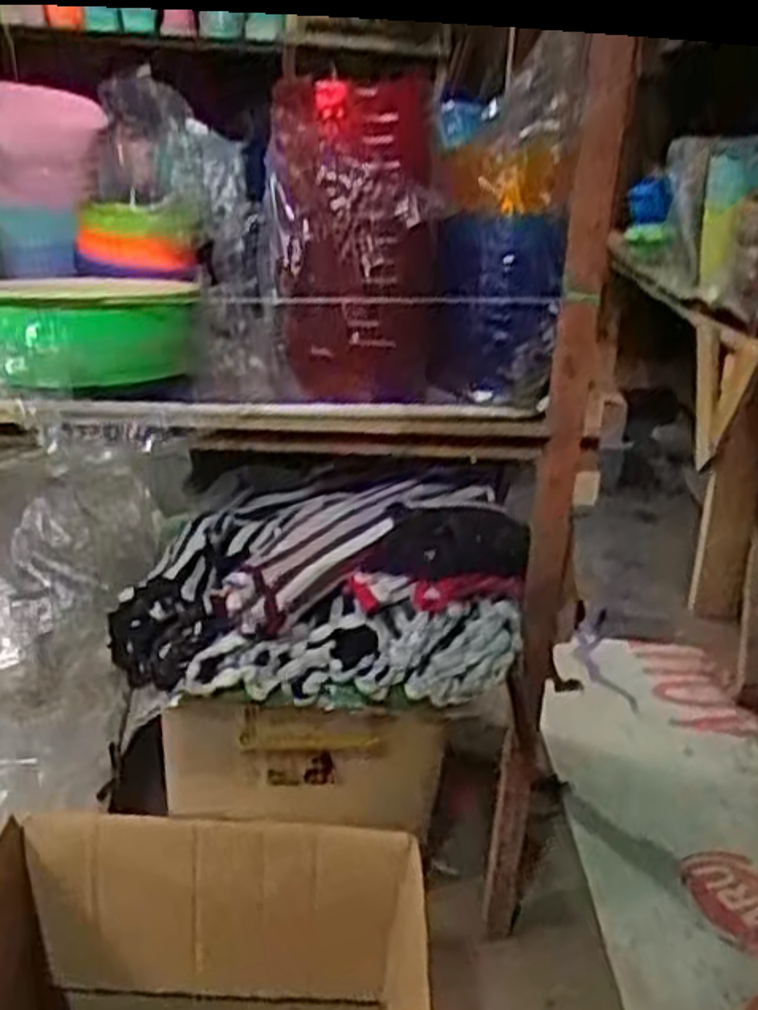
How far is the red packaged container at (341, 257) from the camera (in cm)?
106.8
